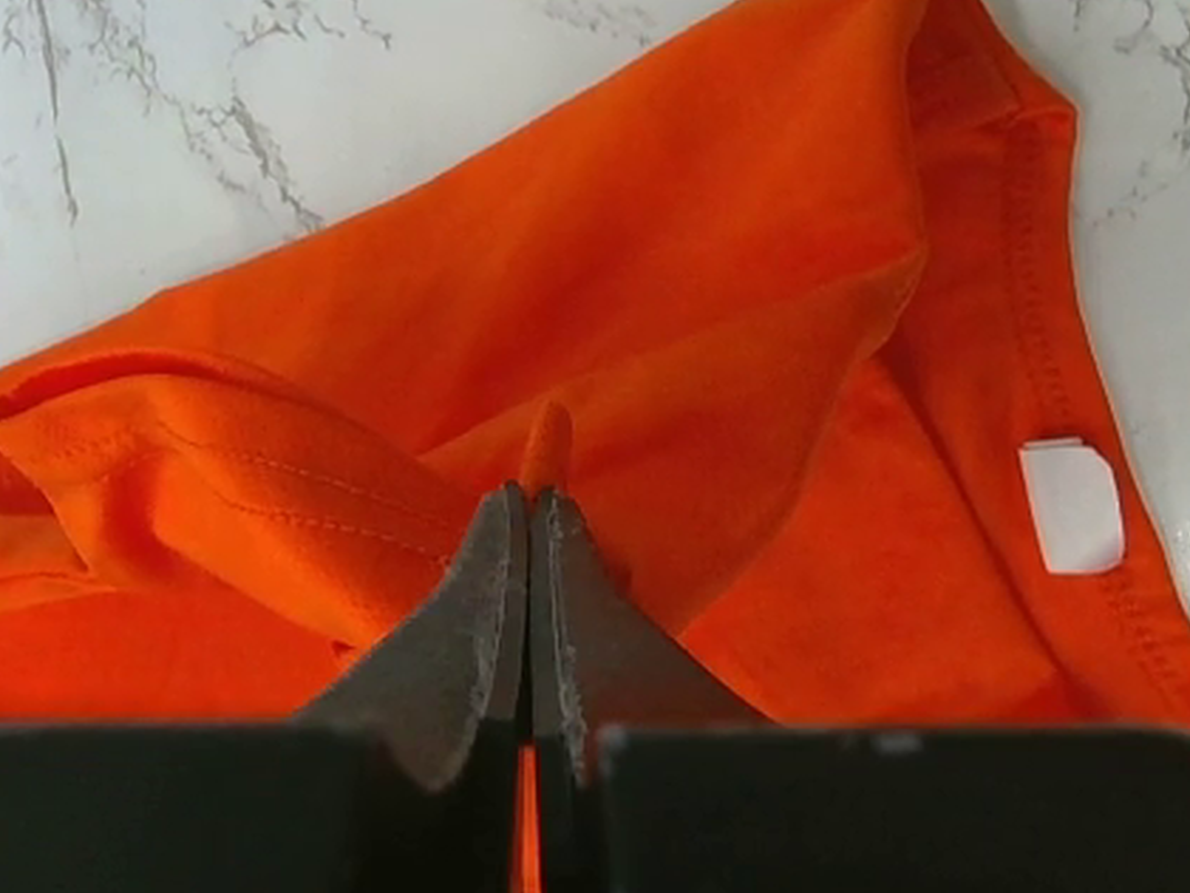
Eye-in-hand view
Depth reading at the small white tag?
Answer: around 21.8 cm
Estimate the actual length of the small white tag.
Answer: around 2.7 cm
How much distance separates the camera from the orange cloth?
Answer: around 24.2 cm
